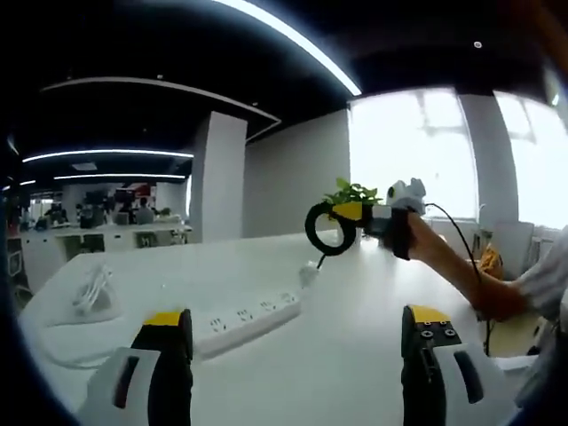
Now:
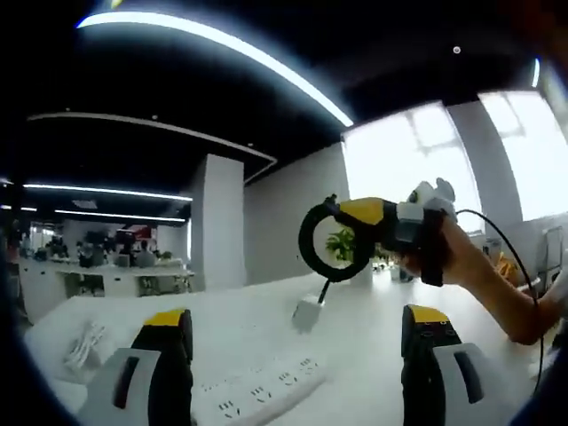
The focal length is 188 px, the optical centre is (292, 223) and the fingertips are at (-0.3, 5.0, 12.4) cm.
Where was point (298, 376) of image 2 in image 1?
[277, 305]
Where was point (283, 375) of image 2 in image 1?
[264, 303]
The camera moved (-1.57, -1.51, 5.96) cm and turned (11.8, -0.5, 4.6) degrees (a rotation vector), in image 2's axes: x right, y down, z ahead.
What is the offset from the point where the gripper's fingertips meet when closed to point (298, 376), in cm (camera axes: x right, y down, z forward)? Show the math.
Same point in image 1: (277, 305)
Lens distortion: too large to triangulate
Depth ≈ 18.7 cm
Right of the camera ≈ 0.8 cm
Down from the camera ≈ 20.3 cm
Offset = (right, down, depth) - fingertips = (0.8, 20.3, 18.7) - (-0.3, 5.0, 12.4) = (1.1, 15.3, 6.3) cm
Is that point where the fingertips would close? no
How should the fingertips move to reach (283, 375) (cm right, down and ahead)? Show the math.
Same point in image 1: (264, 303)
Lens distortion: too large to triangulate
Depth ≈ 18.6 cm
Right of the camera ≈ -1.2 cm
Down from the camera ≈ 20.0 cm
Offset = (right, down, depth) - fingertips = (-1.2, 20.0, 18.6) - (-0.3, 5.0, 12.4) = (-0.9, 15.0, 6.2) cm
Is that point where the fingertips would close? no
